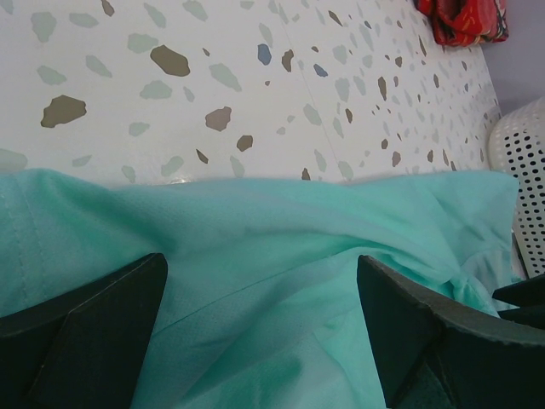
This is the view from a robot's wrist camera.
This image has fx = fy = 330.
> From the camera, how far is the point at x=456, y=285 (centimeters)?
31.6 centimeters
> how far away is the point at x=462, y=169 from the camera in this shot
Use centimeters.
42.1 centimeters
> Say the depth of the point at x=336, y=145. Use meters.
0.256 meters
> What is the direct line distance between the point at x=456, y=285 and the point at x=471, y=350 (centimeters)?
29.0 centimeters
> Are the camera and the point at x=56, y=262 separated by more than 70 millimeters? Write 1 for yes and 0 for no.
1
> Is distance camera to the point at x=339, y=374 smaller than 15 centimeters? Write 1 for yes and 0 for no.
0
